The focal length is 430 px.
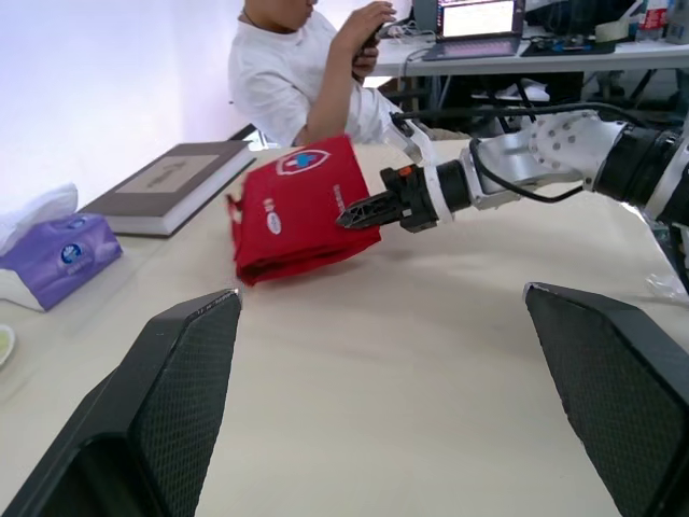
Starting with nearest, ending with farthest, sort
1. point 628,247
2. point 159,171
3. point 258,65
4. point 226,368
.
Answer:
point 226,368 → point 628,247 → point 159,171 → point 258,65

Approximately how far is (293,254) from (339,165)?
0.109 m

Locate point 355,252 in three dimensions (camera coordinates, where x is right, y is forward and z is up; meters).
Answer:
(0.009, 0.429, 0.009)

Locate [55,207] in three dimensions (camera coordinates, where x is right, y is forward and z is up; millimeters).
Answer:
(-343, 489, 64)

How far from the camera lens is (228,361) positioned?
0.094m

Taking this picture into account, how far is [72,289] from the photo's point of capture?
48.7 cm

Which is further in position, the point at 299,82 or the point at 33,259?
the point at 299,82

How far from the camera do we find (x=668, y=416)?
0.193ft

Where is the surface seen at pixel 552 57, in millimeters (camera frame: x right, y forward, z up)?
(537, 1083, 531)

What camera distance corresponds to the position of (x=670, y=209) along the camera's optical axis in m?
0.298

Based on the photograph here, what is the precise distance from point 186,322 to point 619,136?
347mm

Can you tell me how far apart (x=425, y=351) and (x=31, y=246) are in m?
0.435

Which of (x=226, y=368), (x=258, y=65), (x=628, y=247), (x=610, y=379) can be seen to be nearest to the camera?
(x=610, y=379)

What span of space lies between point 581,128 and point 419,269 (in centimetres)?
18.9

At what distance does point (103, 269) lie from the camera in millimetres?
524

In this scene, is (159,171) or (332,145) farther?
(159,171)

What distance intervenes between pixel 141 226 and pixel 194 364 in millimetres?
567

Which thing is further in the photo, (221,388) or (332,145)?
(332,145)

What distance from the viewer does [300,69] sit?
1004 millimetres

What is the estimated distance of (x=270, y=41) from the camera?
970 millimetres

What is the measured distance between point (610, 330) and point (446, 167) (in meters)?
0.323

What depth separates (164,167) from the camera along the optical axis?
68.8 centimetres

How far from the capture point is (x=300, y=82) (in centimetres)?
101.1
